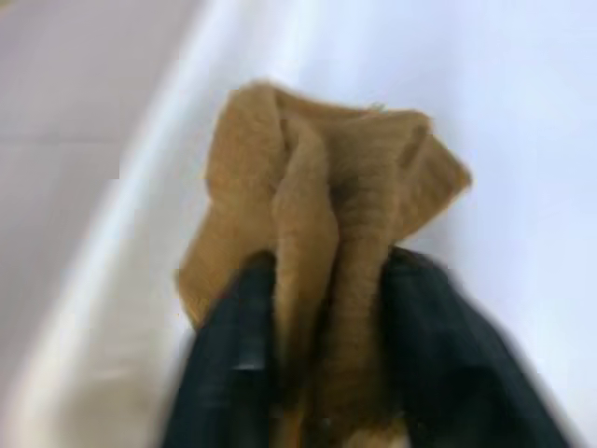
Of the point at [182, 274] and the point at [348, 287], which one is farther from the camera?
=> The point at [182, 274].
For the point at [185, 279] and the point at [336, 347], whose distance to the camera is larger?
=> The point at [185, 279].
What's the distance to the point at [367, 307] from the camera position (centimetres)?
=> Around 7.3 centimeters.
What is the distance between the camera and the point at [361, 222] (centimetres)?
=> Around 7.7 centimeters.
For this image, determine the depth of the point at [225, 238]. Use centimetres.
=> Around 10.4 centimeters.
